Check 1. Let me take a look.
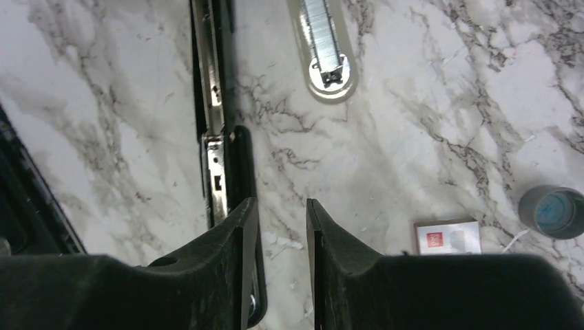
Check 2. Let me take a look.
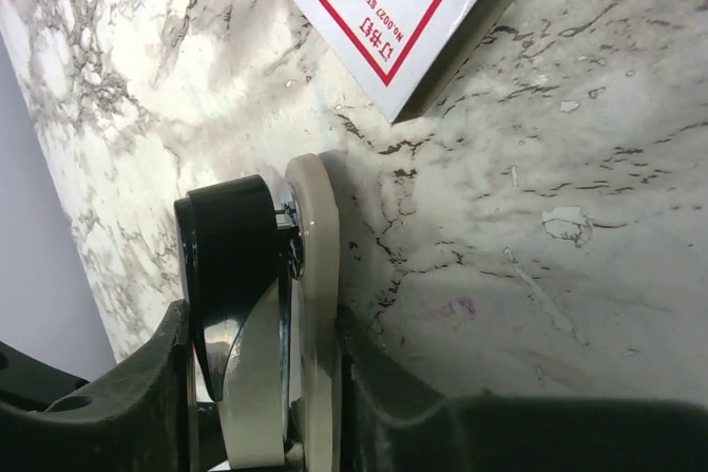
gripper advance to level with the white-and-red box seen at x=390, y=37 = 1.0 centimeters
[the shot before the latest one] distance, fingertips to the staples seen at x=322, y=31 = 13.5 centimeters
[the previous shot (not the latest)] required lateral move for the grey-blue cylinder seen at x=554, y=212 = right
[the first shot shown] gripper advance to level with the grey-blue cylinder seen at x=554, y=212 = 1.3 centimeters
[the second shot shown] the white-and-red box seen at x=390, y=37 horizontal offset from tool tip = 2.5 centimeters to the right
